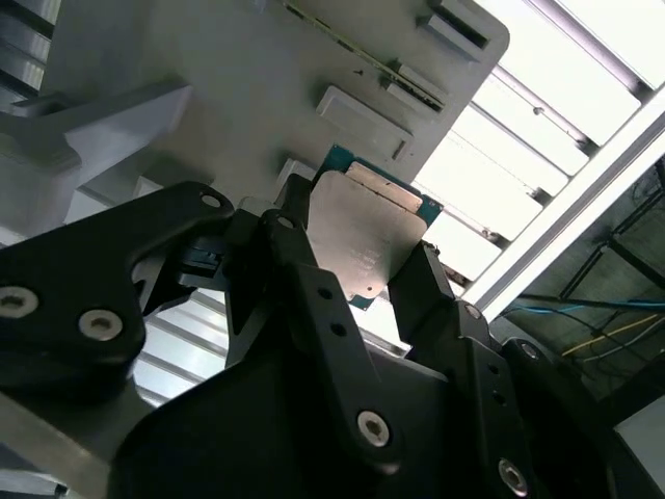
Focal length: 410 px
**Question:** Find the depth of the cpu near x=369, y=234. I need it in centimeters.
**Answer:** 14.7 centimeters from the camera.

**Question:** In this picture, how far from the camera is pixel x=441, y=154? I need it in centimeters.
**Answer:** It's roughly 25.7 centimeters from the lens.

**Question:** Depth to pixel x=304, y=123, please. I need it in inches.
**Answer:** 9.6 inches or so.

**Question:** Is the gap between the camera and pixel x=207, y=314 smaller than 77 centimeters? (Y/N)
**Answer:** Y

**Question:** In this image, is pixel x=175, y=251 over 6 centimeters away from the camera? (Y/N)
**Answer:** Y

